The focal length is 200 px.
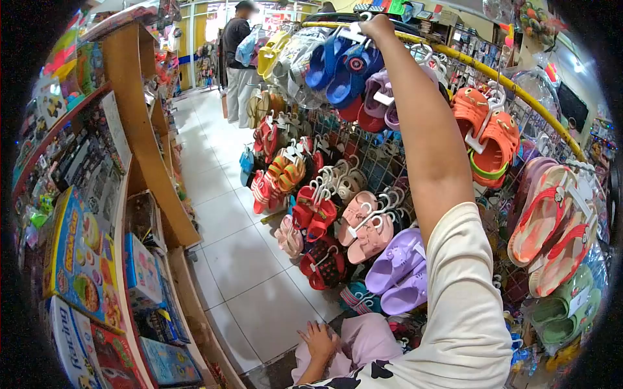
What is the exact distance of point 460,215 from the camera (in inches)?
5.51

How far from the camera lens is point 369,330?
563mm

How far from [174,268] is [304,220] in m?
0.774

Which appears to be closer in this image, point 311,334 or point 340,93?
point 340,93

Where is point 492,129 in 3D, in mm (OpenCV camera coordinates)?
(302, -123, 224)

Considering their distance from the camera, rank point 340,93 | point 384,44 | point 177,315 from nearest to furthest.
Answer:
point 384,44
point 340,93
point 177,315

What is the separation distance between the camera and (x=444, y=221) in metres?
0.149

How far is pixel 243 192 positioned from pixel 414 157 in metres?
1.565

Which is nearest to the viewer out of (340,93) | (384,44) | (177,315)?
(384,44)

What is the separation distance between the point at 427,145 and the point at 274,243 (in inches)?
47.18

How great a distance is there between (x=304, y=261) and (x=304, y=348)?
47.8 centimetres

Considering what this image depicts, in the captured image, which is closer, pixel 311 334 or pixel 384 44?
pixel 384 44

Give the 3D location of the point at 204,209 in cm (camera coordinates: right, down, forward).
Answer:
(-89.3, 7.0, 140.0)

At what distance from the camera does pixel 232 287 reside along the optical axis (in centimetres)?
101.3

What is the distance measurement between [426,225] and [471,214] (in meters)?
0.048

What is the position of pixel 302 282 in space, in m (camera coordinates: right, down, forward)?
(-0.086, 0.475, 1.097)

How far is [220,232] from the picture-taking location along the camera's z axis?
1231 millimetres

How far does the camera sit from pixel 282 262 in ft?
3.828

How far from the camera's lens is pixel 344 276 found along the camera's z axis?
2.590ft

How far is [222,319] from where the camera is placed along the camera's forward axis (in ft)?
2.793

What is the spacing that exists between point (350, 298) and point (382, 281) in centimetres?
34.1

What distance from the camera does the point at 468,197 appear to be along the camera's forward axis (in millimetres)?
147
